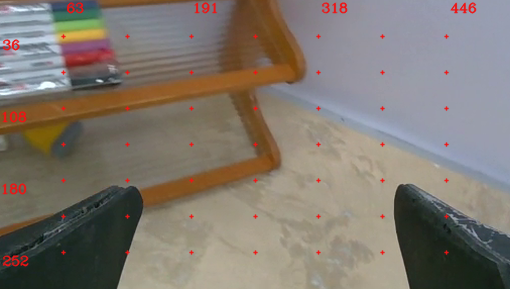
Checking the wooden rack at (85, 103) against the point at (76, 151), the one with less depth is the wooden rack at (85, 103).
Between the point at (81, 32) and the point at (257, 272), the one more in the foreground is the point at (81, 32).
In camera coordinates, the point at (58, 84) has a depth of 14.3 in.
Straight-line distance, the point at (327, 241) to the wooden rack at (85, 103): 13.1 in.
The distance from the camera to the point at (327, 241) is 21.5 in.
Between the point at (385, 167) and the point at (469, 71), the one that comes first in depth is the point at (469, 71).
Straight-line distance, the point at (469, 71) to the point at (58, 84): 18.7 in.
